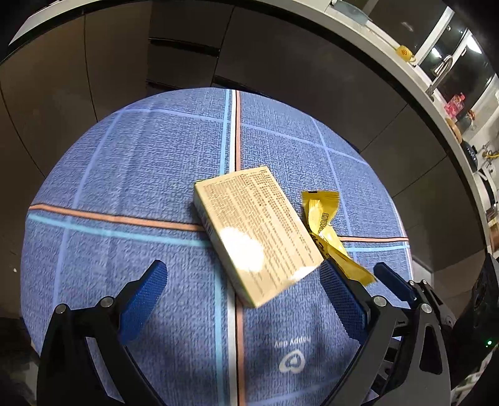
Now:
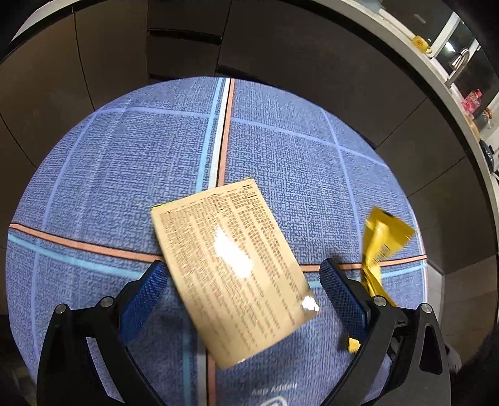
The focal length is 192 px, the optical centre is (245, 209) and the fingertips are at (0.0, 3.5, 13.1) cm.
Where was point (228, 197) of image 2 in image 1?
[251, 177]
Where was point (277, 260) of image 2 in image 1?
[290, 221]
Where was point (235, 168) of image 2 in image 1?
[248, 161]
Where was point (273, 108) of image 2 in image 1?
[272, 116]
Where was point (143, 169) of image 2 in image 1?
[174, 159]
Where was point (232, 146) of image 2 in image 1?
[244, 145]
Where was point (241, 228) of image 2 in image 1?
[263, 197]
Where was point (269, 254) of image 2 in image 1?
[284, 215]
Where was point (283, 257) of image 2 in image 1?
[294, 220]
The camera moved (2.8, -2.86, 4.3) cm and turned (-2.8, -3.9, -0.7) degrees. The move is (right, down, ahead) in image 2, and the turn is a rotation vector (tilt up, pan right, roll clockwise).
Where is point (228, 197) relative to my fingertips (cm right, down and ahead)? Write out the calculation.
In image 1: (251, 177)
Lens distortion: small
With the camera's turn undone = (251, 177) rotated by (2.8, 3.9, 0.7) degrees = (265, 167)
Parallax in x = 265 − 228 = 37 px
Pixels from centre = 265 − 245 = 20 px
Depth = (focal length × move right − pixels from centre × move ahead) ÷ parallax = (192 × 2.8 − 20 × 4.3) ÷ 37 = (537.6 − 86) ÷ 37 = 451.6 ÷ 37 = 12.2 cm
Right of the camera = (x − centre x) × depth ÷ focal length = (228 − 245) × 12.2 ÷ 192 = -1.1 cm
Down from the camera = (y − centre y) × depth ÷ focal length = (197 − 209) × 12.2 ÷ 192 = -0.8 cm
From the fingertips = (right, down, depth) − fingertips = (-1.1, -0.8, 12.2) − (0.0, 3.5, 13.1) = (-1.1, -4.3, -0.9) cm
Between the fingers? no
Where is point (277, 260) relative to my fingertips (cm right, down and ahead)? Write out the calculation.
In image 1: (290, 221)
Lens distortion: small
With the camera's turn undone = (290, 221) rotated by (2.8, 3.9, 0.7) degrees = (304, 212)
Parallax in y = 212 − 260 = -48 px
Pixels from centre = 212 − 209 = 3 px
Depth = (focal length × move down − pixels from centre × move ahead) ÷ parallax = (192 × (-2.86) − 3 × 4.3) ÷ (-48) = (-549.12 − 12.9) ÷ (-48) = -562.02 ÷ (-48) = 11.7 cm
Right of the camera = (x − centre x) × depth ÷ focal length = (277 − 245) × 11.7 ÷ 192 = 1.9 cm
Down from the camera = (y − centre y) × depth ÷ focal length = (260 − 209) × 11.7 ÷ 192 = 3.1 cm
From the fingertips = (right, down, depth) − fingertips = (1.9, 3.1, 11.7) − (0.0, 3.5, 13.1) = (1.9, -0.4, -1.4) cm
Between the fingers? maybe
